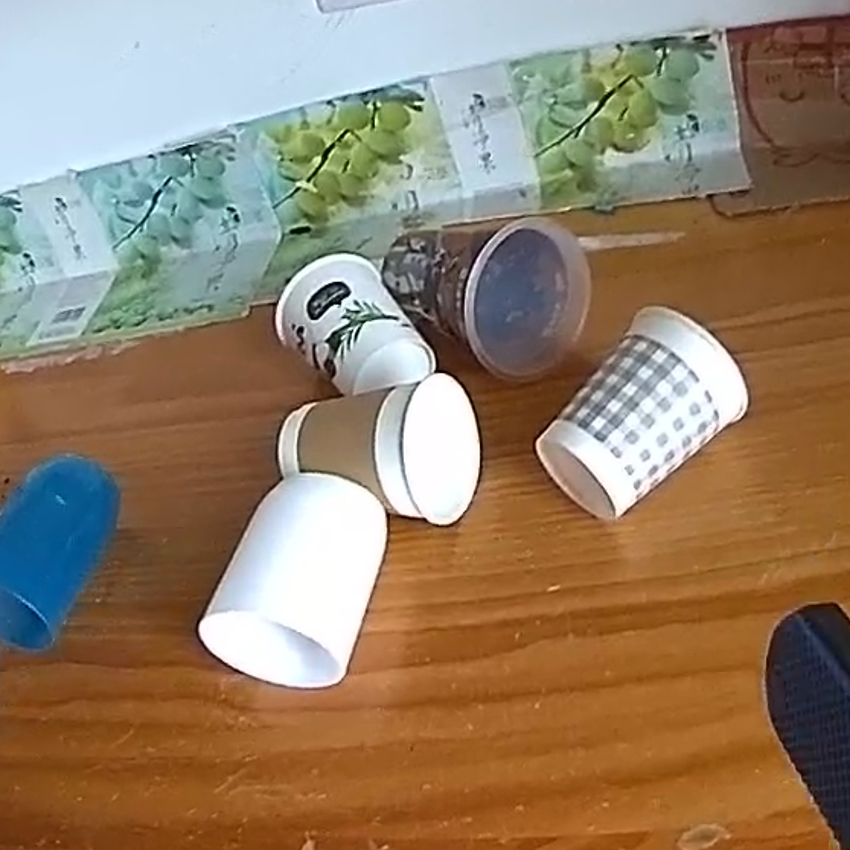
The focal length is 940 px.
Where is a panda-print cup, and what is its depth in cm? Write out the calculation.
Location: (352, 323)
Endpoints: (305, 360), (395, 300)
Size in the image = sqrt((395 - 305)^2 + (360 - 300)^2) = 108 px
True size ≈ 6.2 cm
Distance = focal length * true size / size in the image = 940 * 6.2 / 108 = 54.0 cm
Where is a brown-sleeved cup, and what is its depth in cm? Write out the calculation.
Location: (386, 445)
Endpoints: (365, 391), (393, 515)
Size in the image = sqrt((393 - 365)^2 + (515 - 391)^2) = 127 px
True size ≈ 6.1 cm
Distance = focal length * true size / size in the image = 940 * 6.1 / 127 = 45.1 cm
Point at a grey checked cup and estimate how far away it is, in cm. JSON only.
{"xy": [645, 430], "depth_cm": 40.6}
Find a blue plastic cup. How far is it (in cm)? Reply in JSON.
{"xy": [43, 552], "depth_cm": 45.8}
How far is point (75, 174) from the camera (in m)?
0.750
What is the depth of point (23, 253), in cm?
80.8
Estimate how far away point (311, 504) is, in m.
0.426
